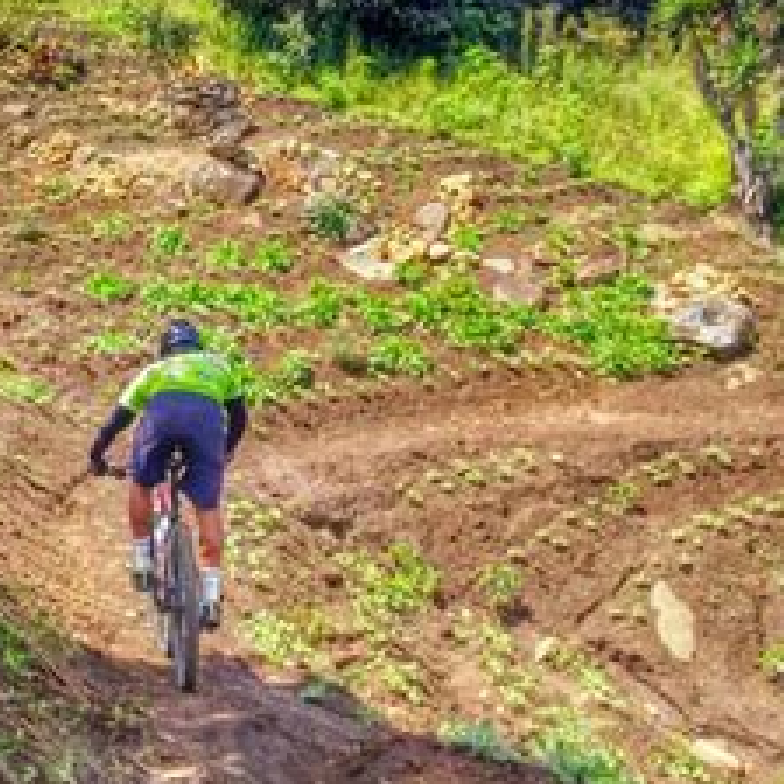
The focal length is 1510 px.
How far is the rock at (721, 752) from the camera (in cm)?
841.4
